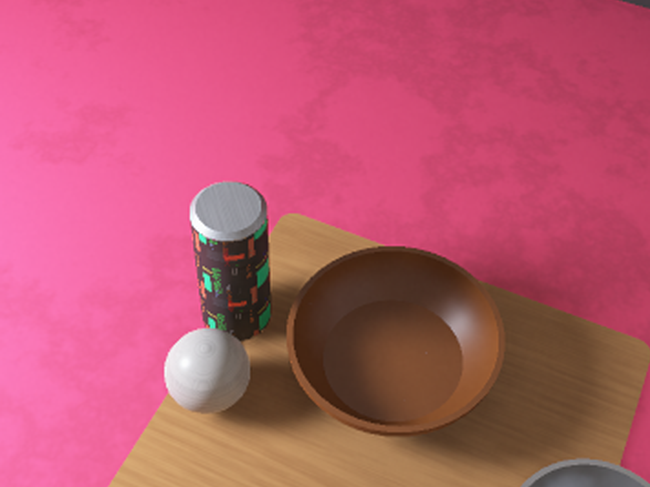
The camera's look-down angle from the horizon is 53 deg.
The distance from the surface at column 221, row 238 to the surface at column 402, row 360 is 18 cm.
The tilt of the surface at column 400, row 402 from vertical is 90 deg.
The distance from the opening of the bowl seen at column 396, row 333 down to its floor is 4 cm.
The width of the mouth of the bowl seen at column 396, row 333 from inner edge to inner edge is 15 cm.
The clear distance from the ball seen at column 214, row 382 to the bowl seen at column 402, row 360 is 3 cm.
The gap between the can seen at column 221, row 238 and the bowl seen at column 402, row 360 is 2 cm.
